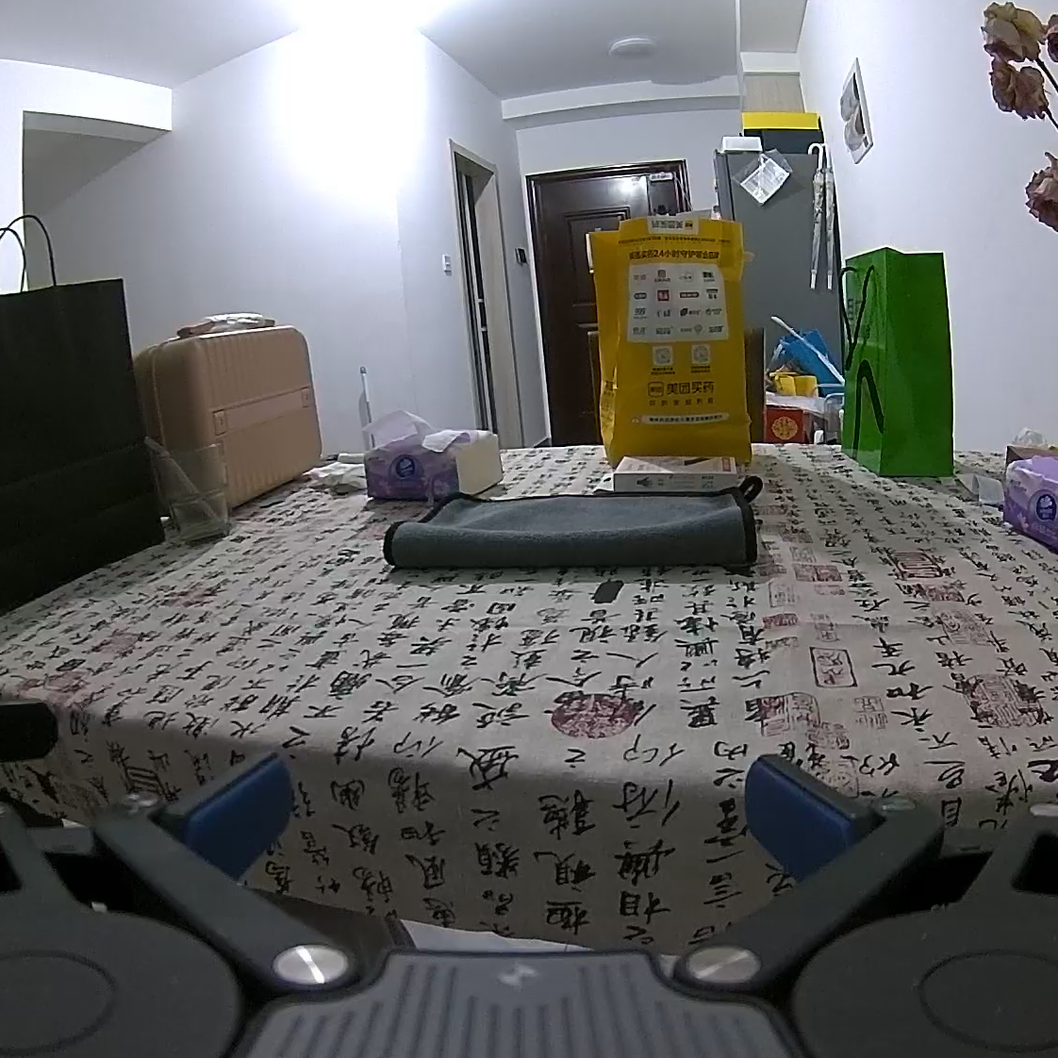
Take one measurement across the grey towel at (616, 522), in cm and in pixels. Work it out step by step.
Real span ≈ 28.1 cm
Opposite edges: (395, 525), (754, 521)
Span in the image = sqrt((754 - 395)^2 + (525 - 521)^2) = 359 px
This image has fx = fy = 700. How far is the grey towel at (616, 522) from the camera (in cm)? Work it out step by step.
Depth = focal length * real span / span in the image = 700 * 28.1 / 359 = 54.8 cm
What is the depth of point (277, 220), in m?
2.937
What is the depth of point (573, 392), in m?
4.971
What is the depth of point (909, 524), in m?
0.555
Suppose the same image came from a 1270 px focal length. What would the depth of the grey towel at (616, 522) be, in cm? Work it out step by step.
Depth = focal length * real span / span in the image = 1270 * 28.1 / 359 = 99.4 cm
